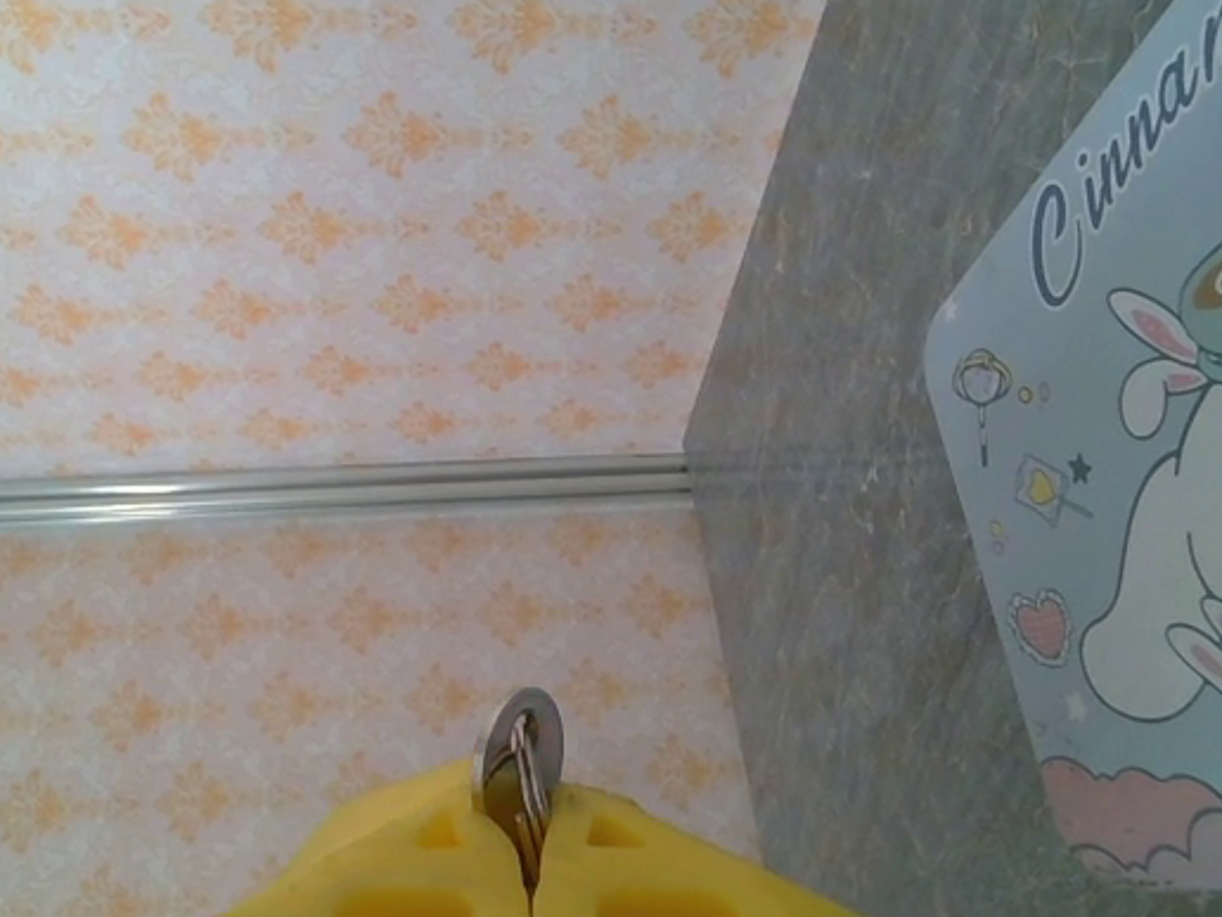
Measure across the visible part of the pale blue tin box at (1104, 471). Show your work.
True size ≈ 14.2 cm
Edges: (1104, 93), (1104, 873)
Size in the image = 873 - 93 = 780 px
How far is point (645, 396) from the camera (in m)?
0.766
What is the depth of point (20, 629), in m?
0.757
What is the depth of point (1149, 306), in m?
0.154
